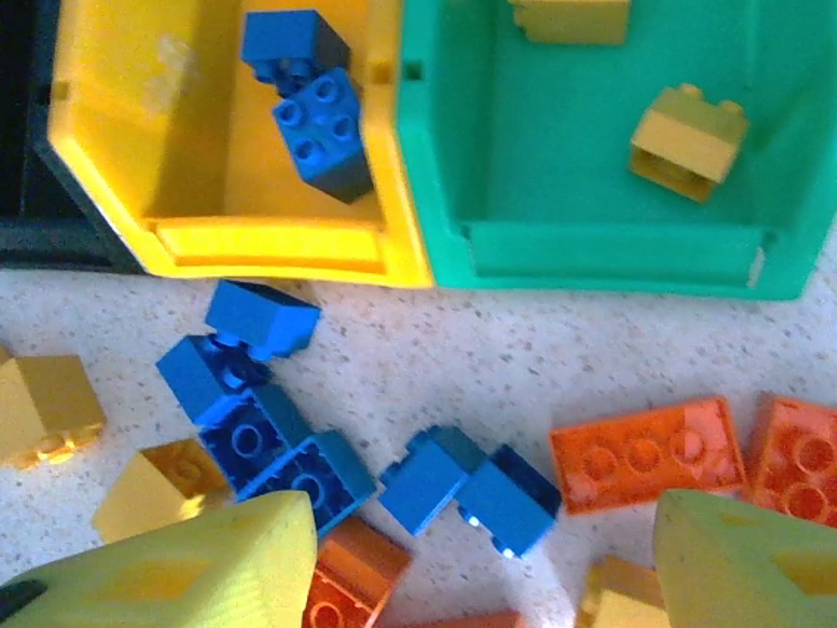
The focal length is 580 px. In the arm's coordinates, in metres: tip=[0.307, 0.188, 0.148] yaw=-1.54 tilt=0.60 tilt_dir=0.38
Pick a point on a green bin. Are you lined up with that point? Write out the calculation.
Green bin: at (591, 263)
Going straight down, the gripper lands at: (559, 431)
Error right in the picture ≈ 0.015 m
Error up in the picture ≈ 0.057 m
Picture right, in the arm's axes = (cos(yaw), sin(yaw)) = (cos(-1.54), sin(-1.54)) = (0.031, -1.000)
Picture up, in the arm's axes = (-sin(yaw), cos(yaw)) = (1.000, 0.031)
Move = error right × picture right + error up × picture up = 0.015 × (0.031, -1.000) + 0.057 × (1.000, 0.031) = (0.057, -0.013) m
Target = tip + move = (0.307, 0.188) + (0.057, -0.013) = (0.364, 0.175) m
Length of the move = √(0.057² + (-0.013)²) = 0.058 m
Lined up (within 0.02 m)? 0.058 ≥ 0.02, so no
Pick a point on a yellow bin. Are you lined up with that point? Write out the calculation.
Yellow bin: at (222, 241)
Going straight down, the gripper lands at: (559, 431)
Error right in the picture ≈ -0.121 m
Error up in the picture ≈ 0.071 m
Picture right, in the arm's axes = (cos(yaw), sin(yaw)) = (cos(-1.54), sin(-1.54)) = (0.031, -1.000)
Picture up, in the arm's axes = (-sin(yaw), cos(yaw)) = (1.000, 0.031)
Move = error right × picture right + error up × picture up = -0.121 × (0.031, -1.000) + 0.071 × (1.000, 0.031) = (0.067, 0.123) m
Target = tip + move = (0.307, 0.188) + (0.067, 0.123) = (0.374, 0.311) m
Length of the move = √(0.067² + 0.123²) = 0.140 m
Lined up (within 0.02 m)? 0.140 ≥ 0.02, so no
